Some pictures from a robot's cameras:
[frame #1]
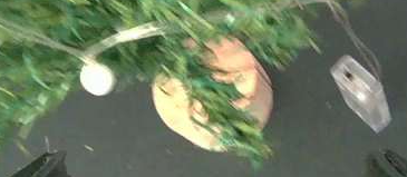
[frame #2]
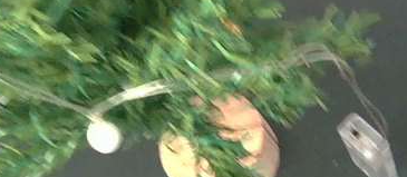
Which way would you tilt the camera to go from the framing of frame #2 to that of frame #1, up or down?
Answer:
Down.
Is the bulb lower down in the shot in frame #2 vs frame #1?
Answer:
Yes.
